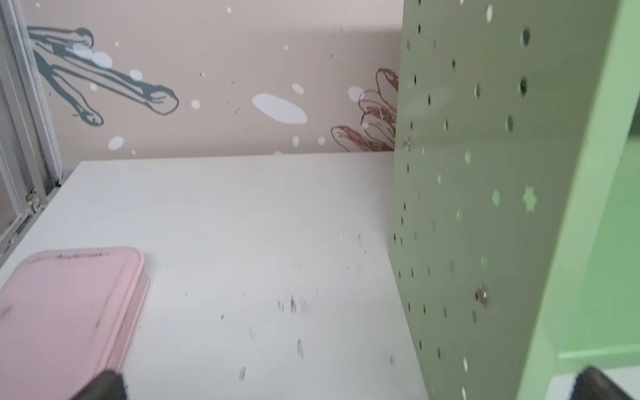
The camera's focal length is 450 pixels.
What's the extra depth of the surface at (233, 136) beyond the surface at (547, 73)? Answer in a sentence. -> From the camera, the surface at (233, 136) is more distant than the surface at (547, 73) by 15.9 inches.
What's the extra depth of the surface at (327, 314) beyond the surface at (565, 319)? Answer in a sentence. -> From the camera, the surface at (327, 314) is more distant than the surface at (565, 319) by 7.7 inches.
What's the extra depth of the surface at (337, 58) beyond the surface at (587, 205)? Answer in a sentence. -> From the camera, the surface at (337, 58) is more distant than the surface at (587, 205) by 14.4 inches.
Distance, the surface at (242, 123) to the surface at (565, 319)? Reply in plain English. -> Straight-line distance, the surface at (242, 123) to the surface at (565, 319): 16.9 inches.
I'd like to know the distance between the surface at (337, 58) and the surface at (587, 205). Answer in a sentence. -> The Euclidean distance from the surface at (337, 58) to the surface at (587, 205) measures 15.8 inches.
Is the separation between the surface at (242, 123) and the camera under 10 inches? (Y/N) -> N
Not the pixel distance, the real one: how far is the surface at (547, 73) from the surface at (233, 136)? Answer in a sentence. -> The surface at (233, 136) lies at a distance from the surface at (547, 73) of about 17.3 inches.
